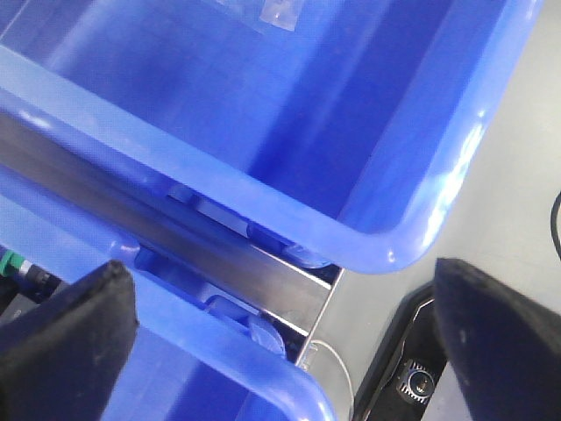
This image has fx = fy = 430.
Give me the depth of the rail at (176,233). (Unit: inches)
I'd say 11.6 in.

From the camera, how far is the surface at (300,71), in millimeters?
Looks like 355 mm.

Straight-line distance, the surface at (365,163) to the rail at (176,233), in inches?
That's roughly 6.0 in.

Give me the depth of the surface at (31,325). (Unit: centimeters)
Around 7.4 cm.

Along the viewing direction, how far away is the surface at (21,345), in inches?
Somewhere near 2.7 in.

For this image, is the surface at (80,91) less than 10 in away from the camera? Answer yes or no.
Yes.

